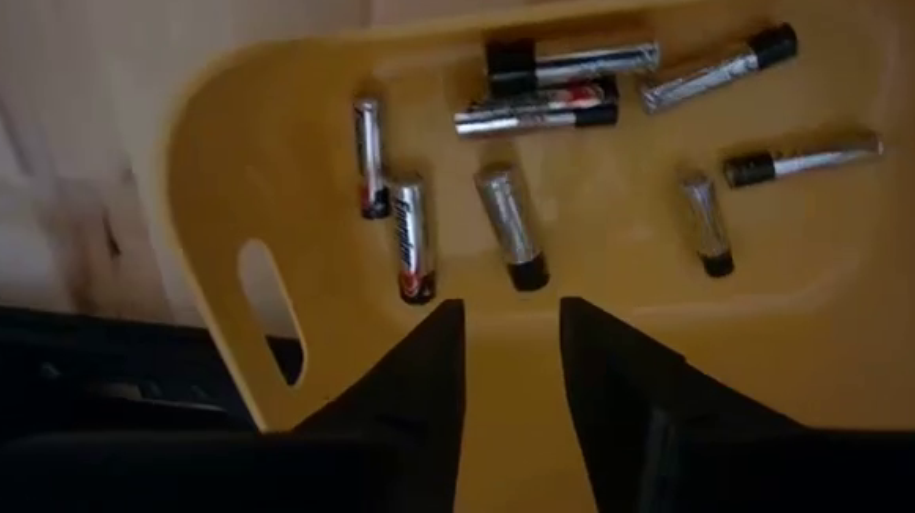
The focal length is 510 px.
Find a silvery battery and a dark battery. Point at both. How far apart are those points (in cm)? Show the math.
Silvery battery: at (372, 189), depth ≈ 17.4 cm
Dark battery: at (523, 71), depth ≈ 14.6 cm
Gap in the image plane ≈ 5.7 cm
Depth gap = 17.4 − 14.6 = 2.8 cm
Distance = √(gap in the image plane² + depth gap²) = √(5.7² + 2.8²) = 6.4 cm
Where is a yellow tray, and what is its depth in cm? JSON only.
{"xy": [824, 331], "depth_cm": 18.1}
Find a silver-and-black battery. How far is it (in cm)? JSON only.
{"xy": [498, 184], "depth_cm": 17.2}
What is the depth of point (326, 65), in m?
0.16
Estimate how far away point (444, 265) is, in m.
0.20
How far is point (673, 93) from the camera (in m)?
0.15
